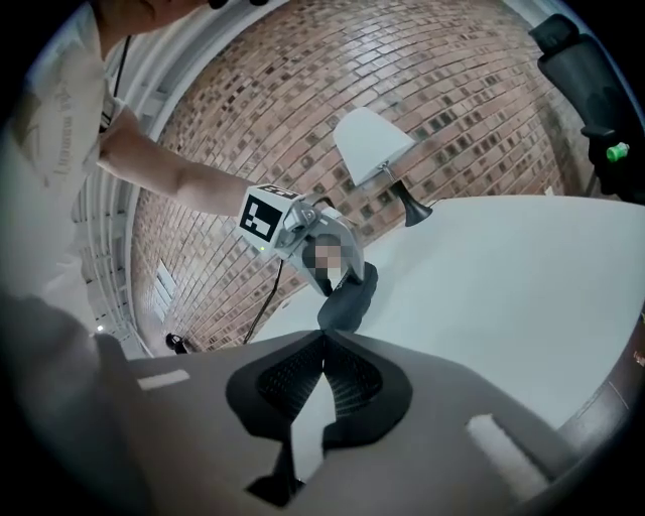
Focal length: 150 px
Looking at this photo, what's the depth of the point at (351,228)? Report lengths in cm. Reply in plain English.
Seen from the camera, the point at (351,228) lies at a depth of 20.4cm.
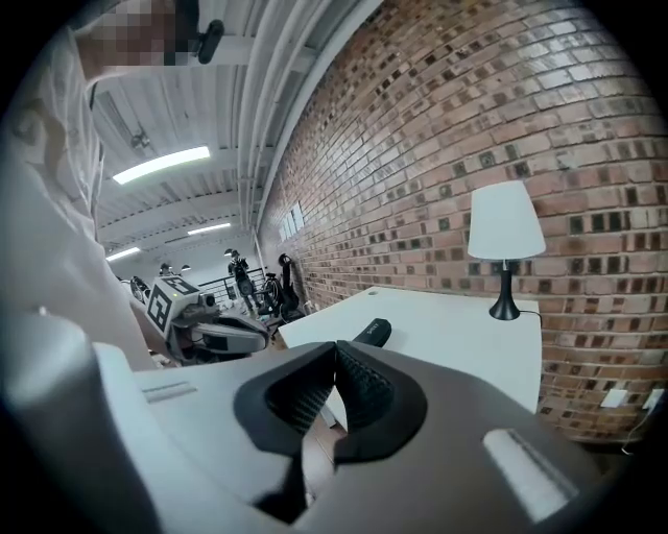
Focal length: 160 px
Looking at this photo, what's the depth of the point at (473,197)? Report lengths in cm. Reply in plain English.
Seen from the camera, the point at (473,197) lies at a depth of 32.0cm.
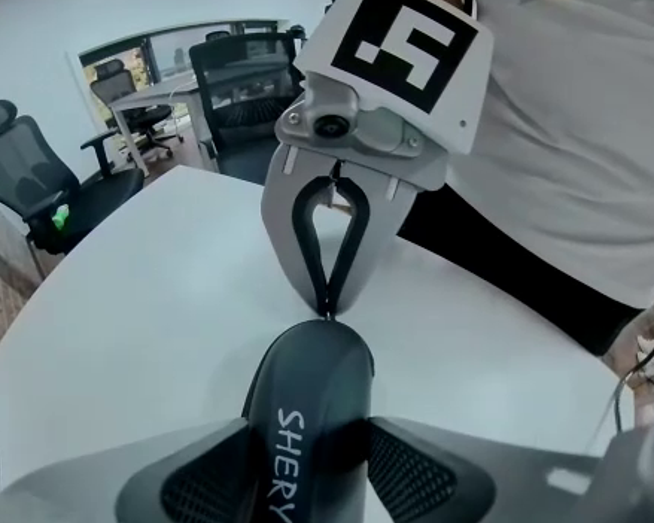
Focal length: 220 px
Looking at this photo, what's the depth of the point at (310,173)? Report lengths in cm. Reply in plain English.
Seen from the camera, the point at (310,173) lies at a depth of 13.2cm.
